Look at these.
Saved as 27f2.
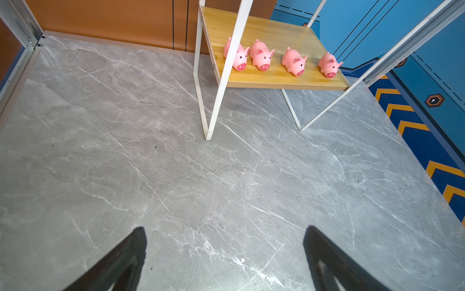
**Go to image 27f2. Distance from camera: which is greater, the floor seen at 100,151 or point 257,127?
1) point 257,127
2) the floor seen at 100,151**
1

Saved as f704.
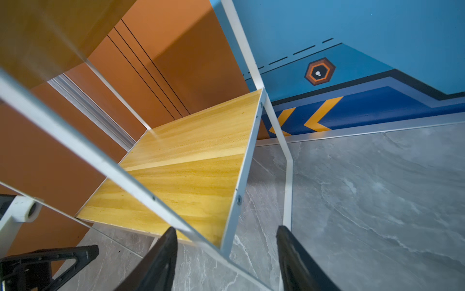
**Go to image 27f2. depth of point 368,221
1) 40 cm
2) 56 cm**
1

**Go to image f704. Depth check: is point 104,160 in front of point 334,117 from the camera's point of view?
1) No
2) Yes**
2

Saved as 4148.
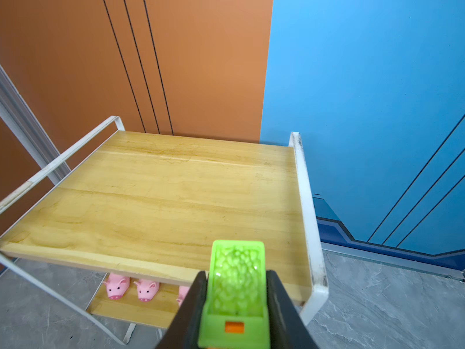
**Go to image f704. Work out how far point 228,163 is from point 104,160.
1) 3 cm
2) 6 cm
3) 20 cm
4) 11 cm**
4

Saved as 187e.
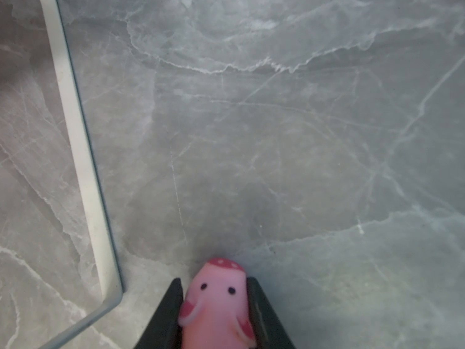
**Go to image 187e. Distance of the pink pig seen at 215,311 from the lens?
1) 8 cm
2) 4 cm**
1

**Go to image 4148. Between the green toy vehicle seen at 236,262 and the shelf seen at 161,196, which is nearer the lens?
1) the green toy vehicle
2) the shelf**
1

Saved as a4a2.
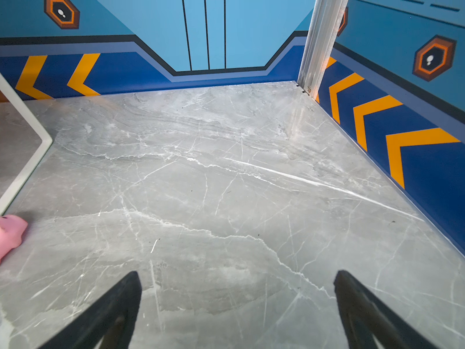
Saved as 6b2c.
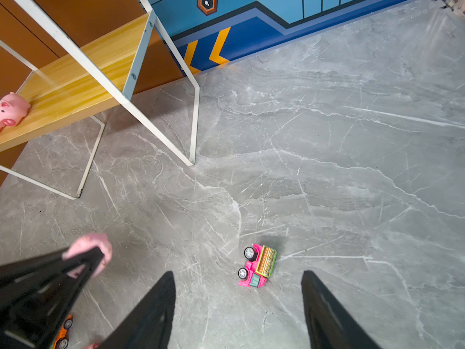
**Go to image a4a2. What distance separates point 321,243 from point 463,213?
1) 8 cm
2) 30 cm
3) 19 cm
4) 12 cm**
3

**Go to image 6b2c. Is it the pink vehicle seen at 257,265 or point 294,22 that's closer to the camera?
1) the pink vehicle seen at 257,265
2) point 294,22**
1

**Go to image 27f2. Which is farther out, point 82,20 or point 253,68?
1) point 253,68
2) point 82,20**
2

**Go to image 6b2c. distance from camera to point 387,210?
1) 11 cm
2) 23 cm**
2

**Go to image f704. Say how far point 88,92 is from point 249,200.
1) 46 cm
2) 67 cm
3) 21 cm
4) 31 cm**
2

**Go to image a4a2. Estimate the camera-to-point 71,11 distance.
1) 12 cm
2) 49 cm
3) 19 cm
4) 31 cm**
4

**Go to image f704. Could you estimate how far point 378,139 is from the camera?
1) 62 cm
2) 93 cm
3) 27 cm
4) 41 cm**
3

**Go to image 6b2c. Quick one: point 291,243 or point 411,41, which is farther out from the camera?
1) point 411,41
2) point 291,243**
1

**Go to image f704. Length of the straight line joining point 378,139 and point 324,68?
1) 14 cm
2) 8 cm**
1

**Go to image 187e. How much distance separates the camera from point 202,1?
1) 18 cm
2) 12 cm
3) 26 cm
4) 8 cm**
2

